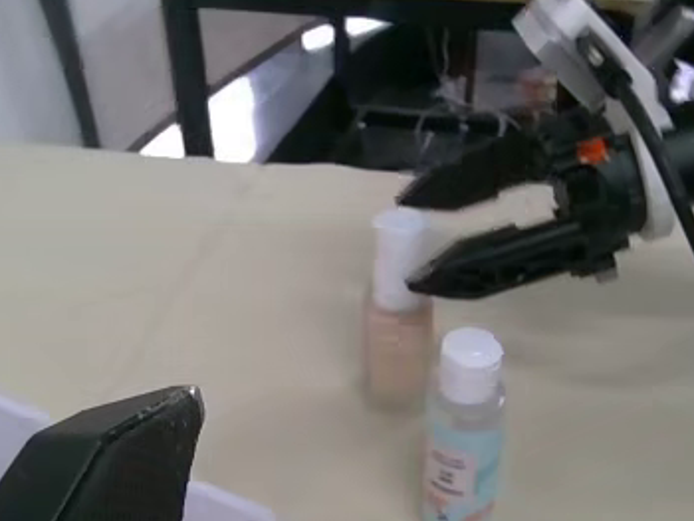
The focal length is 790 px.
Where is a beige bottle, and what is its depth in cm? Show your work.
Position in the image: (395, 313)
Opposite edges: (365, 309), (431, 309)
Span in the image = 431 − 365 = 66 px
Physical span ≈ 3.2 cm
Distance from the camera = focal length × physical span ÷ span in the image = 790 × 3.2 ÷ 66 = 38.3 cm
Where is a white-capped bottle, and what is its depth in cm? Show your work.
Position in the image: (466, 393)
Opposite edges: (427, 435), (502, 439)
Span in the image = √((502 − 427)² + (439 − 435)²) = 75 px
Physical span ≈ 3.0 cm
Distance from the camera = focal length × physical span ÷ span in the image = 790 × 3.0 ÷ 75 = 31.6 cm
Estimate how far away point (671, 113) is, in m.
0.346
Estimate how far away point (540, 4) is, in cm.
31.7
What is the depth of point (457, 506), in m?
0.325
